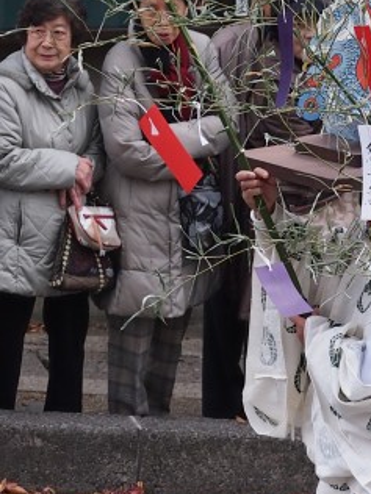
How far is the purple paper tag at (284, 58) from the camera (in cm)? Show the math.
Edges: (287, 7), (284, 106)
True span ≈ 24.6 cm
Apparent span = sqrt((287 - 284)^2 + (106 - 7)^2) = 99 px
Focal length ≈ 4260 px
Distance from the camera = focal length * true span / apparent span = 4260 * 24.6 / 99 = 1058.5 cm
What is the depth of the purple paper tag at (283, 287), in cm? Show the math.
Edges: (264, 262), (300, 318)
True span ≈ 18.3 cm
Apparent span = sqrt((300 - 264)^2 + (318 - 262)^2) = 67 px
Distance from the camera = focal length * true span / apparent span = 4260 * 18.3 / 67 = 1163.6 cm
